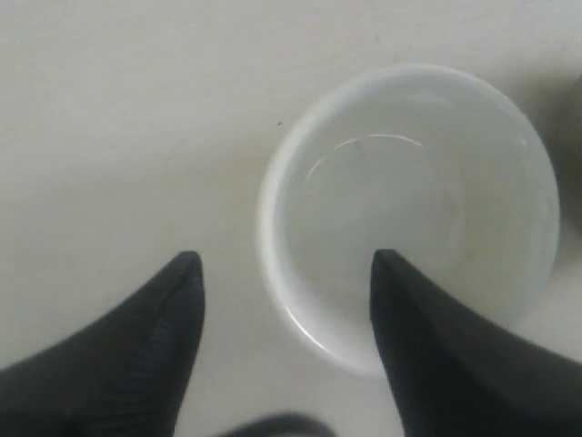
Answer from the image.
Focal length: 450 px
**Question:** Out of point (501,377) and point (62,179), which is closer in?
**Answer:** point (501,377)

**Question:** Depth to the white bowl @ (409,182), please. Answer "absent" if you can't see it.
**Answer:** 232 millimetres

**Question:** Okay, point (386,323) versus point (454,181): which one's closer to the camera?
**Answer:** point (386,323)

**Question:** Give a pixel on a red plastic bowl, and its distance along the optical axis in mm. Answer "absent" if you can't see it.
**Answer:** absent

